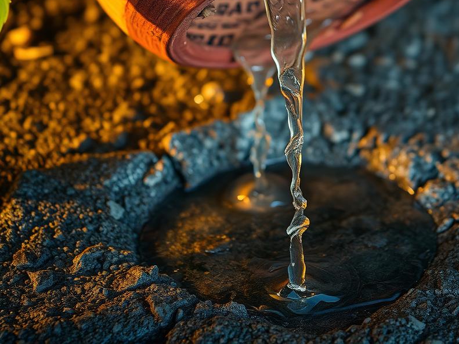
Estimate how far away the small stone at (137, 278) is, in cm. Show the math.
Edges: (111, 284), (157, 270)
Actual size ≈ 2.1 cm
Apparent size = sqrt((157 - 111)^2 + (284 - 270)^2) = 48 px
Focal length ≈ 2330 px
Distance = focal length * actual size / apparent size = 2330 * 2.1 / 48 = 101.9 cm
